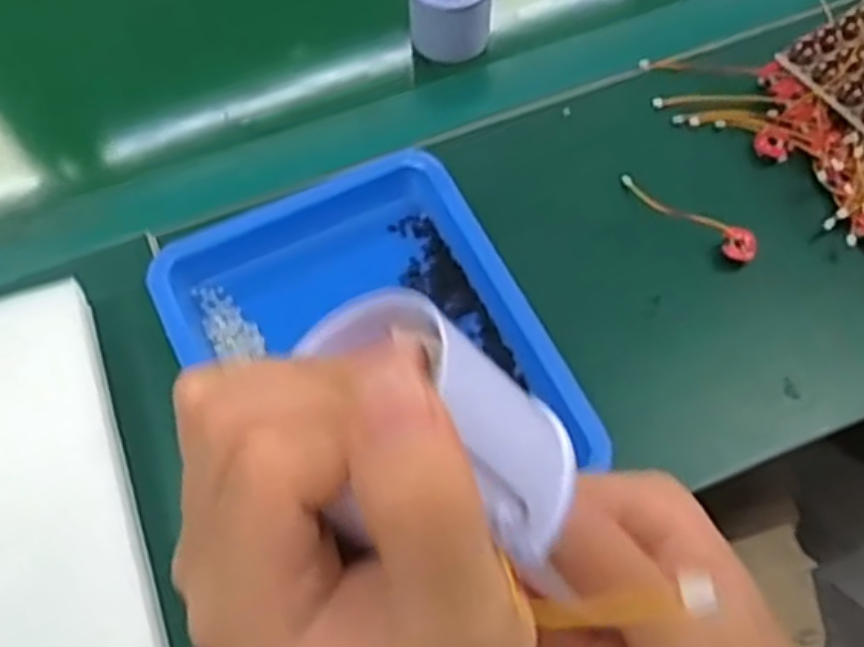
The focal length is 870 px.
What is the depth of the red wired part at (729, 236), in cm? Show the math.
Opposite edges: (620, 186), (758, 249)
Actual size ≈ 8.7 cm
Size in the image = √((758 - 620)² + (249 - 186)²) = 152 px
Distance from the camera = focal length × actual size / size in the image = 870 × 8.7 / 152 = 49.8 cm
